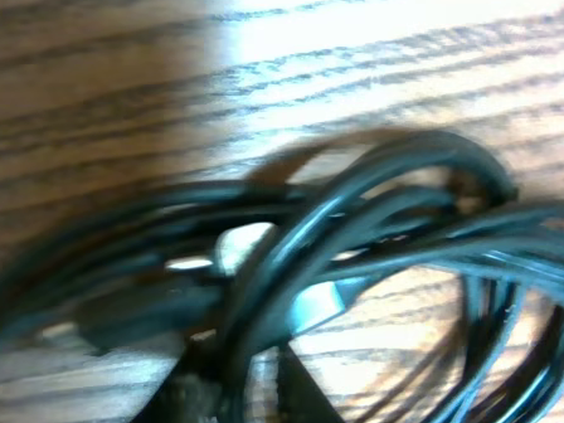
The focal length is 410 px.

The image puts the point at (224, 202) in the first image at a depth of 85 millimeters.
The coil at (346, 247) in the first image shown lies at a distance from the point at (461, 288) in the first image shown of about 44 millimeters.
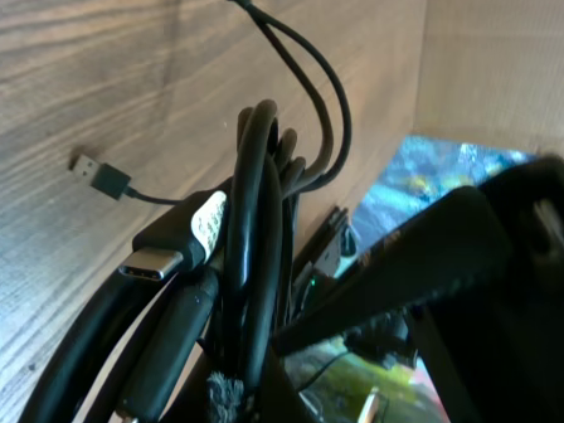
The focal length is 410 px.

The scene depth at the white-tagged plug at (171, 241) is 84 millimeters.
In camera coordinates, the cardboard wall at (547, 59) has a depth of 678 millimeters.
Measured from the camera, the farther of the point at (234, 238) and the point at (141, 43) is the point at (141, 43).
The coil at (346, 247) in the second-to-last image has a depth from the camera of 90 millimeters.
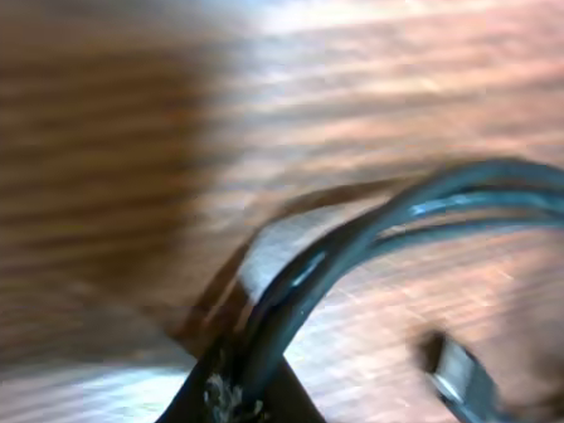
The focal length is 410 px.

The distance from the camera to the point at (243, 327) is 93 millimeters.
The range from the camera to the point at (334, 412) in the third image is 114 millimeters.
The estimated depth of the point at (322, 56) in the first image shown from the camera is 82 millimeters.
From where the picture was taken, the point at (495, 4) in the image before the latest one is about 666 millimeters away.
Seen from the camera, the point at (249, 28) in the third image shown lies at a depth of 71 millimeters.
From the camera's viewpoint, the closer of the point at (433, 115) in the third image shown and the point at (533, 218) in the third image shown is the point at (433, 115) in the third image shown.
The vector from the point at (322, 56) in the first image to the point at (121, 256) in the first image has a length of 57 millimeters.
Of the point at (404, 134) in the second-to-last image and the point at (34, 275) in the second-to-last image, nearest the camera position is the point at (34, 275) in the second-to-last image.
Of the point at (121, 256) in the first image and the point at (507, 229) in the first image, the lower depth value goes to the point at (121, 256) in the first image.
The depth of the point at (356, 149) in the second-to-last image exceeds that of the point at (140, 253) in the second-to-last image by 537 millimeters.
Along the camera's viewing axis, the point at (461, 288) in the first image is 115 millimeters out.
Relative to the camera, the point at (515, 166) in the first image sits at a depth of 106 millimeters.
